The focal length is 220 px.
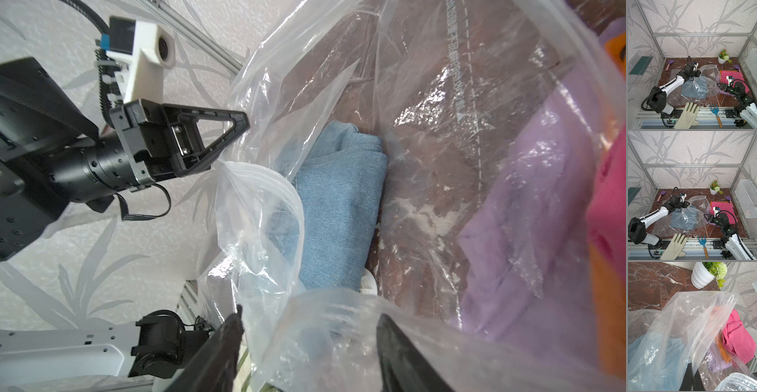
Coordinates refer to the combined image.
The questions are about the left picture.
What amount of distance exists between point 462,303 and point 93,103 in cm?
86.9

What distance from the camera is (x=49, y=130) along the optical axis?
0.194 metres

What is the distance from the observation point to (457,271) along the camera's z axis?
0.207 m

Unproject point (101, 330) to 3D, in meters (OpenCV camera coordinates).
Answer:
(-0.332, 0.201, 0.354)

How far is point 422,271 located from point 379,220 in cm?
7.6

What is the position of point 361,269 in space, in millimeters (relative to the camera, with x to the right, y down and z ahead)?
(62, 75, 246)

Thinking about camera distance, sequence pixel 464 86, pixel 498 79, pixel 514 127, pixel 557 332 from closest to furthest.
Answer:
pixel 557 332, pixel 514 127, pixel 498 79, pixel 464 86

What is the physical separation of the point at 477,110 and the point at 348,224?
0.182 meters

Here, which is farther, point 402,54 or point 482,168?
point 402,54

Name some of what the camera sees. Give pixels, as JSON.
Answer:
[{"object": "lilac trousers", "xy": [529, 210]}]

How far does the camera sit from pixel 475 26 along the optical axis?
0.268 metres

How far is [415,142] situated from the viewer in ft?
0.920

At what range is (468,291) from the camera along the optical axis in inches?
7.47

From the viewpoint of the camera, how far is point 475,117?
23.6cm

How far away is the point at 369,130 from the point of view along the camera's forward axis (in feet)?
1.125

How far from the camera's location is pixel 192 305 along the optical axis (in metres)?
0.628

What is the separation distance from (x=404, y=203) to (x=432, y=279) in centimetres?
8.5

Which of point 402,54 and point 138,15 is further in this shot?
point 138,15
